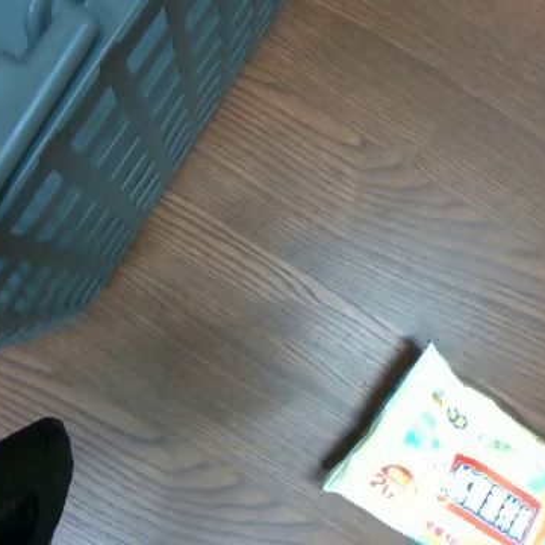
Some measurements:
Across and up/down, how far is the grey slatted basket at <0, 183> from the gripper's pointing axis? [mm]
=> It's 87 mm left and 35 mm up in the gripper's frame.
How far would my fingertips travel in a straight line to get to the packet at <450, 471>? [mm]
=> Something like 333 mm.
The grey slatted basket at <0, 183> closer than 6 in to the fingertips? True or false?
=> true
